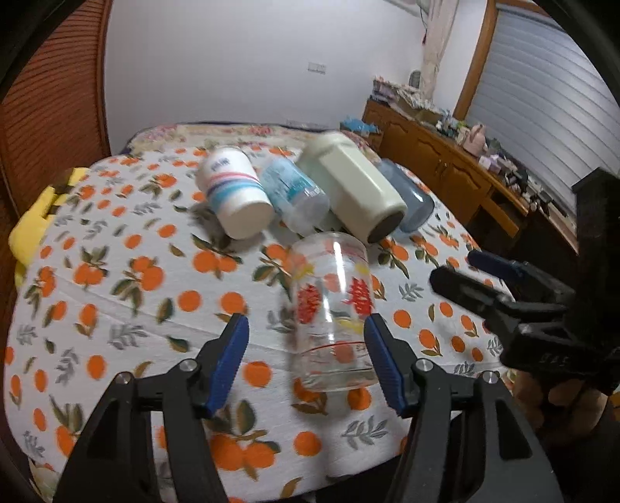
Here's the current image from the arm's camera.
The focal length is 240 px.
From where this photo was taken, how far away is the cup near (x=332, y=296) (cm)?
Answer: 14.2 cm
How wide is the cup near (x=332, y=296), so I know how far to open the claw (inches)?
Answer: 2.0 in
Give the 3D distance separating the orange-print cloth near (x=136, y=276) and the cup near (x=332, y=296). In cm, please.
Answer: 17.5 cm
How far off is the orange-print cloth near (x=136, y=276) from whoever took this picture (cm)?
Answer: 17.6 cm
